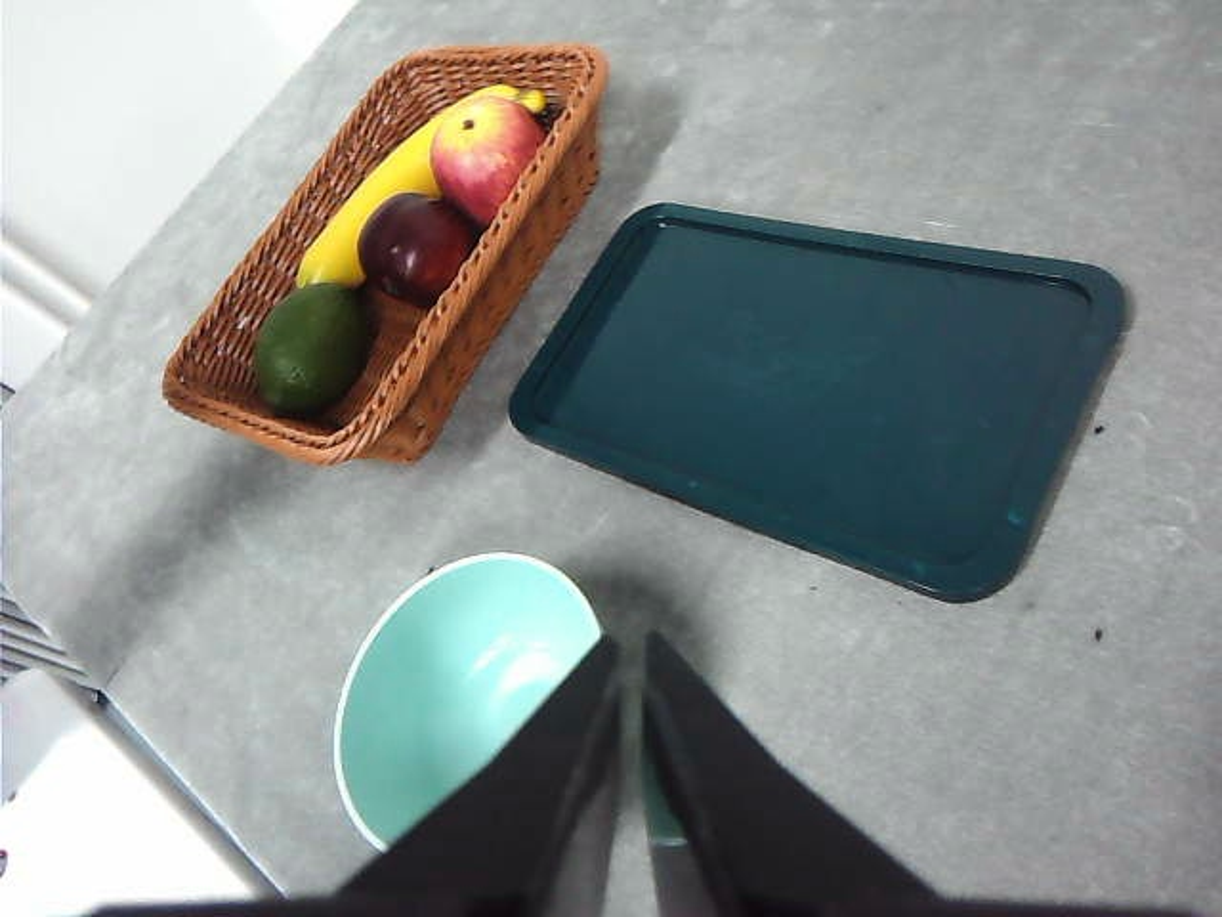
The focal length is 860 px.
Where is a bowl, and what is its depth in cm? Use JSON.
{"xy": [468, 650], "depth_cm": 38.9}
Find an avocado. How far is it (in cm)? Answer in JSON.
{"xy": [312, 344], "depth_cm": 49.0}
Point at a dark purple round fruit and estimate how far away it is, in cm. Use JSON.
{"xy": [413, 247], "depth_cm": 49.0}
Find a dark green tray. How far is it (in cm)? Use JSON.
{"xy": [867, 400], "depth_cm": 38.8}
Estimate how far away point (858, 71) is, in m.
0.500
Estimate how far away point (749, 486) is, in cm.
39.1
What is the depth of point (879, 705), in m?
0.326
